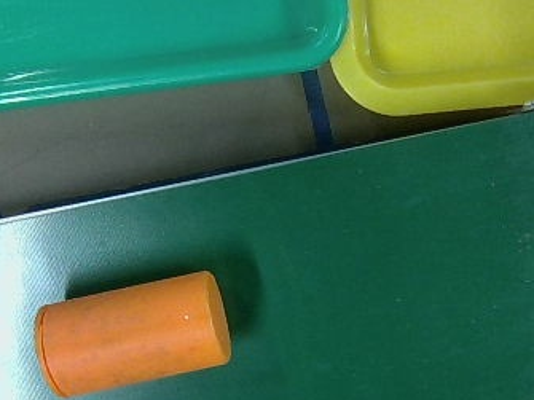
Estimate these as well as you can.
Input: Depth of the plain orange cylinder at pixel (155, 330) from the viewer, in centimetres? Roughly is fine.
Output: 34 centimetres.
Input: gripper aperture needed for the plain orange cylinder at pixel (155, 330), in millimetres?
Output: 45 millimetres.
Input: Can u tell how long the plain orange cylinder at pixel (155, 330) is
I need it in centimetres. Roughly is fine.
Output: 8 centimetres.
